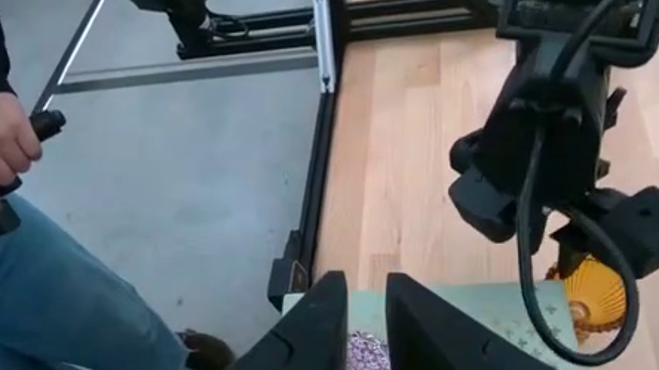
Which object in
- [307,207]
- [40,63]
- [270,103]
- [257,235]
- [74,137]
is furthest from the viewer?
[40,63]

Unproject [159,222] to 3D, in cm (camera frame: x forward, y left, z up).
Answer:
(173.7, 61.7, -13.5)

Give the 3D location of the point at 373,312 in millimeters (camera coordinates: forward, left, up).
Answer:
(372, -34, -100)

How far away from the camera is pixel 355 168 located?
62.8cm

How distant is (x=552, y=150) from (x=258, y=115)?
174.3cm

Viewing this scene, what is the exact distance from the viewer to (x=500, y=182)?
0.281 metres

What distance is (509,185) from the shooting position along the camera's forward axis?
27.8cm

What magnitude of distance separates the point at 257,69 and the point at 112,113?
686 millimetres

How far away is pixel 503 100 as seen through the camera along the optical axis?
0.841 ft

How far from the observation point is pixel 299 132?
1830 mm

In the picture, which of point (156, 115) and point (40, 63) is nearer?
point (156, 115)

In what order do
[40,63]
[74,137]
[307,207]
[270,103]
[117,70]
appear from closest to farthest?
1. [307,207]
2. [270,103]
3. [74,137]
4. [117,70]
5. [40,63]

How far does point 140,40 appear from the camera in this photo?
2.424 m

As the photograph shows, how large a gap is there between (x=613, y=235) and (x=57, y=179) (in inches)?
84.15

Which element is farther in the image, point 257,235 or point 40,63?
point 40,63

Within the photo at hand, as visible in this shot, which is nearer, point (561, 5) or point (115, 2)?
point (561, 5)

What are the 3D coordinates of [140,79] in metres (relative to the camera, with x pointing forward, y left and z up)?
(2.239, 0.874, 0.485)

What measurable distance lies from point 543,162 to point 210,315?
1372 millimetres

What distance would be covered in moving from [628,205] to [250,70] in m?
1.926

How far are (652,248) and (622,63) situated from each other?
11.5 centimetres

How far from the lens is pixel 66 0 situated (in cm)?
283.0

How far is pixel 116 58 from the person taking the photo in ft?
7.821

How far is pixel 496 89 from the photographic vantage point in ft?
2.131
